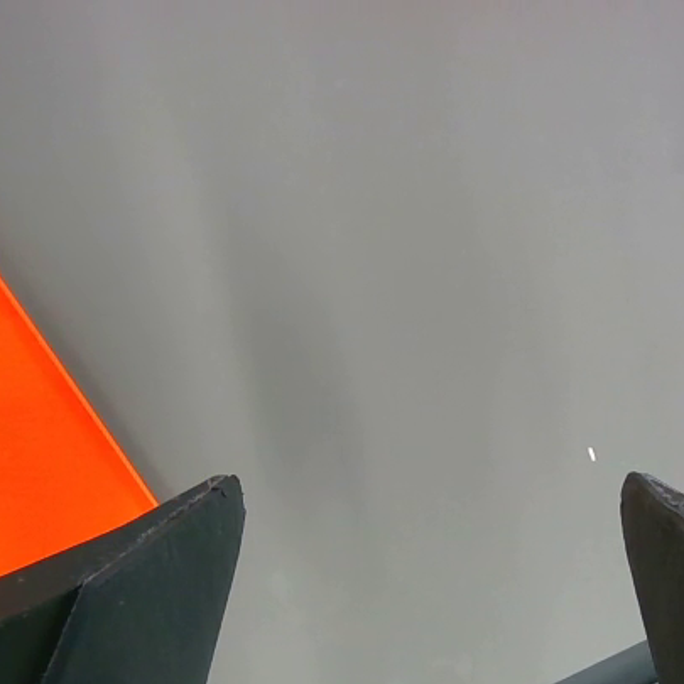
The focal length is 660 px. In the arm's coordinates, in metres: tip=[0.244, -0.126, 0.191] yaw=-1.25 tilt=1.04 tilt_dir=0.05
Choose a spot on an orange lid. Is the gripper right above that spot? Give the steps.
Orange lid: at (2, 472)
Going straight down, the gripper lands at: (278, 483)
Gap right in the picture ≈ -0.111 m
Gap up in the picture ≈ 0.004 m
Picture right, in the arm's axes = (cos(yaw), sin(yaw)) = (cos(-1.25), sin(-1.25)) = (0.315, -0.949)
Picture up, in the arm's axes = (-sin(yaw), cos(yaw)) = (0.949, 0.315)
Move = gap right × picture right + gap up × picture up = -0.111 × (0.315, -0.949) + 0.004 × (0.949, 0.315) = (-0.031, 0.107) m
Goal = tip + move = (0.244, -0.126) + (-0.031, 0.107) = (0.213, -0.019) m
Length of the move = √((-0.031)² + 0.107²) = 0.111 m
Lined up (within 0.02 m)? 0.111 ≥ 0.02, so no
